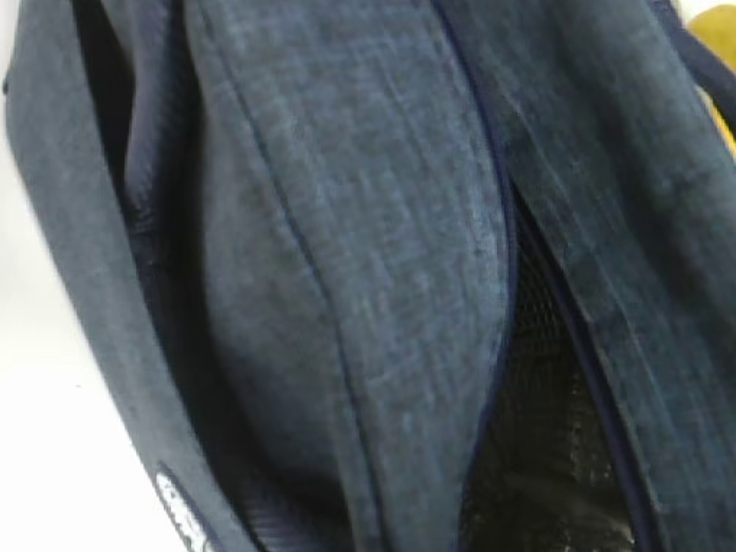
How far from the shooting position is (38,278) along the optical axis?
0.933ft

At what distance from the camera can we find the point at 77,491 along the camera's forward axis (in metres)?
0.290

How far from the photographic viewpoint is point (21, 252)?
283 millimetres

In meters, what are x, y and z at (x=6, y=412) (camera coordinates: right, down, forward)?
(-0.139, 0.052, 0.283)

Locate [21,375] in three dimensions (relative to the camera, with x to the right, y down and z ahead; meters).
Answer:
(-0.134, 0.038, 0.284)

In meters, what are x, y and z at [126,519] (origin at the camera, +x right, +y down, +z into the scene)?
(-0.096, 0.096, 0.294)

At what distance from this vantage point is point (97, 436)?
0.958 ft

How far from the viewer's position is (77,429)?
0.290 metres

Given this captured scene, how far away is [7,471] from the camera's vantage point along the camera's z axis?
283mm

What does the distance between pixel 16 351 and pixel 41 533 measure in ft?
0.231

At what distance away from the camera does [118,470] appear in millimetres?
294

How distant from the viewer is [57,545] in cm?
28.7

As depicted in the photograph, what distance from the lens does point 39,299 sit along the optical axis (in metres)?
0.285
